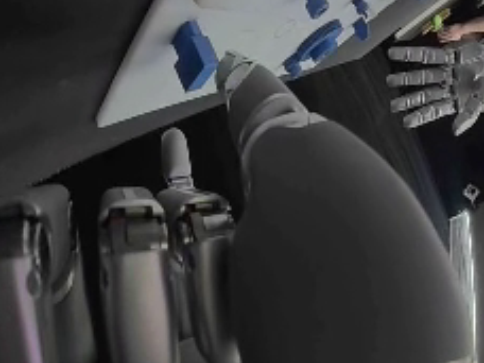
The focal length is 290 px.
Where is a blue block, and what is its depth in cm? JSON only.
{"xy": [196, 56], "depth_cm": 14.1}
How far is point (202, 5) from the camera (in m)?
0.113
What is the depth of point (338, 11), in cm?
28.4
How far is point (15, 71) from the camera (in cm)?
9.5
